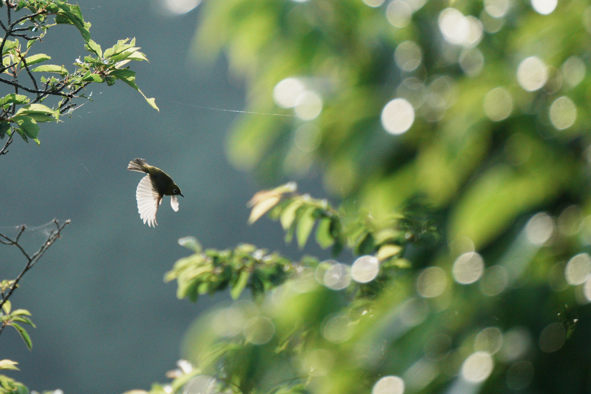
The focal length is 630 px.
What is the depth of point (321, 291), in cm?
44.1
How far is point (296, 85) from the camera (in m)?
0.445
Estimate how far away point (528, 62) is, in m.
0.419
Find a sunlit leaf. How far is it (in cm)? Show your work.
Location: (304, 225)
Endpoints: (299, 247), (309, 207)
Size in the image = √((309 − 299)² + (247 − 207)²) = 41 px
Real size ≈ 5.6 cm
Distance = focal length × real size ÷ size in the image = 630 × 5.6 ÷ 41 = 86.0 cm
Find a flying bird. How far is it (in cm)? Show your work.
Location: (153, 190)
Endpoints: (143, 159), (157, 223)
Size in the image = √((157 − 143)² + (223 − 159)²) = 66 px
Real size ≈ 8.6 cm
Distance = focal length × real size ÷ size in the image = 630 × 8.6 ÷ 66 = 82.1 cm
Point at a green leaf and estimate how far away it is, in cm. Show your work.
Location: (131, 83)
Endpoints: (113, 69), (159, 109)
Size in the image = √((159 − 113)² + (109 − 69)²) = 61 px
Real size ≈ 7.9 cm
Distance = focal length × real size ÷ size in the image = 630 × 7.9 ÷ 61 = 81.6 cm
